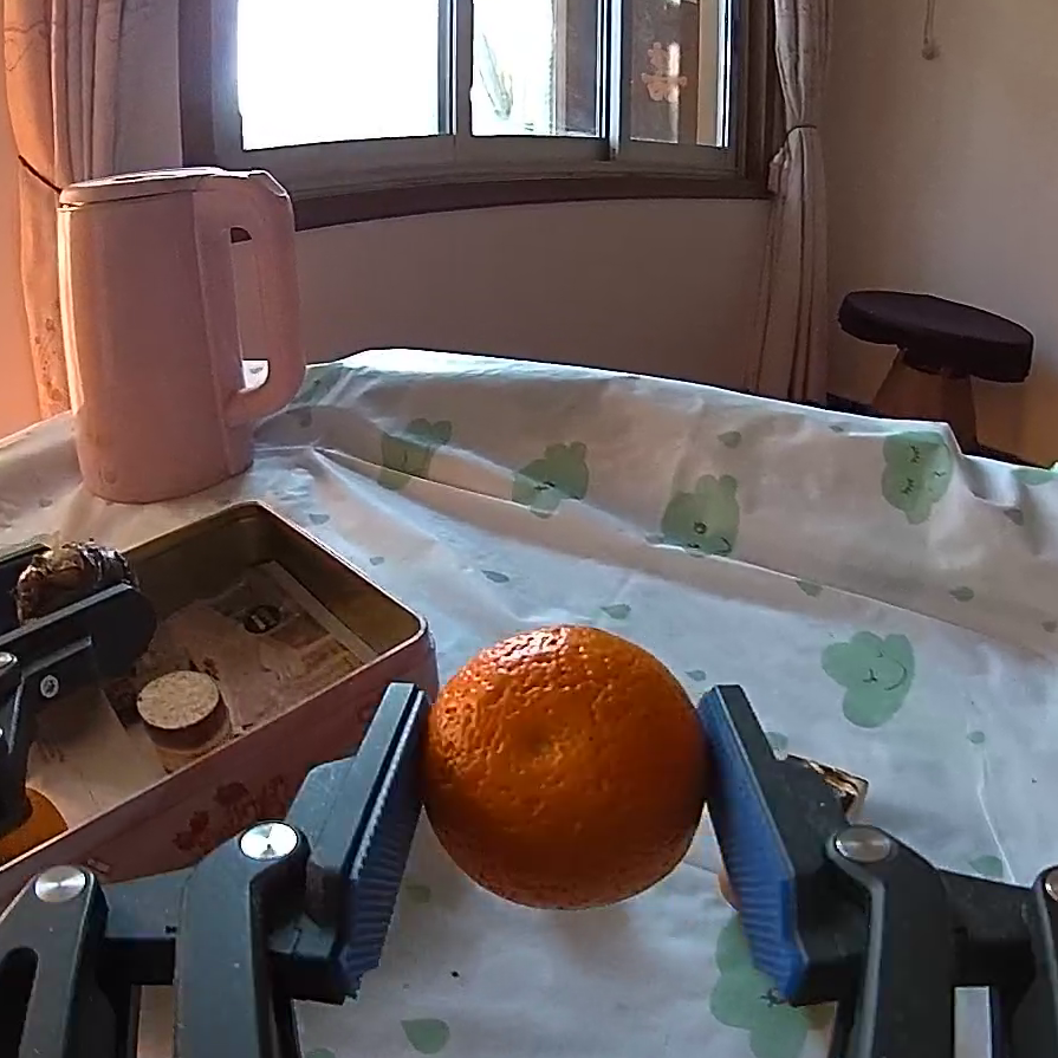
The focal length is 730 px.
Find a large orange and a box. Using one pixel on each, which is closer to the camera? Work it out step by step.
Large orange: at (566, 760), depth ≈ 9.5 cm
Box: at (245, 781), depth ≈ 20.4 cm
Depths: 9.5 < 20.4
Closer to the camera: large orange
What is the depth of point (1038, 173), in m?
1.728
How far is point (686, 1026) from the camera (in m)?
0.164
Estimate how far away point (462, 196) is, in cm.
137.9
